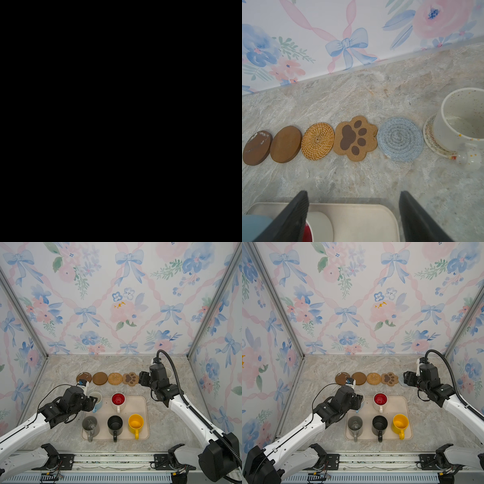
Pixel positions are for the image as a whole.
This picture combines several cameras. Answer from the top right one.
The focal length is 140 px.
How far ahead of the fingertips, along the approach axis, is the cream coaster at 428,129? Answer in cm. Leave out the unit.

20.9

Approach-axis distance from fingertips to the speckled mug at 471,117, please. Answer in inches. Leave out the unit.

7.2

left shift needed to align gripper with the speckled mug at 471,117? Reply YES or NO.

NO

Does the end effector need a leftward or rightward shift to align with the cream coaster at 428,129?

right

